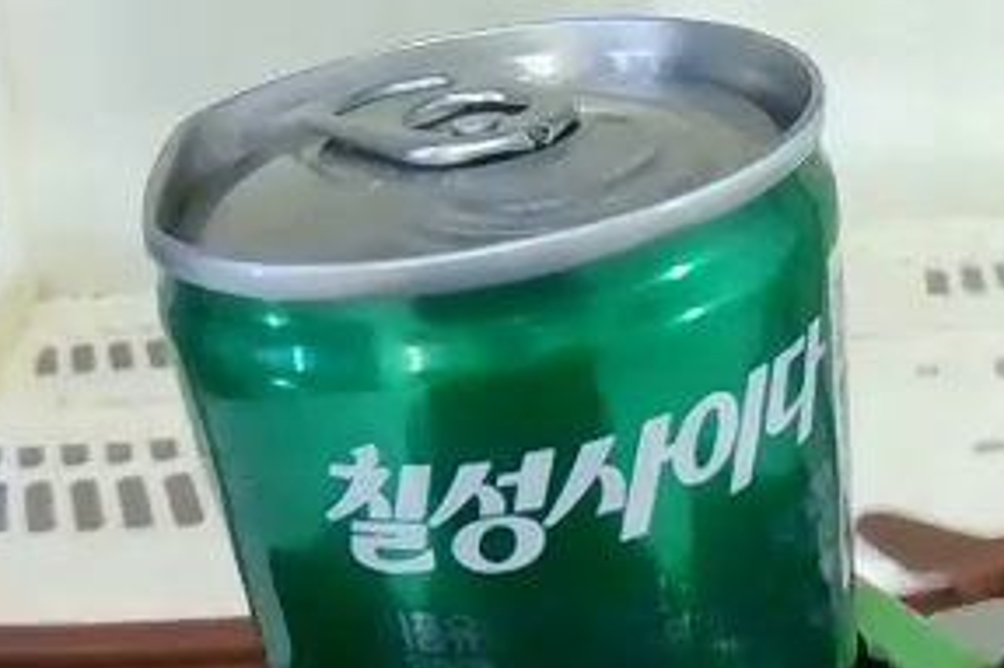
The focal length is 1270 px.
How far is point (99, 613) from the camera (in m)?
0.220
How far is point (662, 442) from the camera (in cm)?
8.6
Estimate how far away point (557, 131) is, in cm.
9.9
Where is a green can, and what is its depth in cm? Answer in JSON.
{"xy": [505, 449], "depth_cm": 8.4}
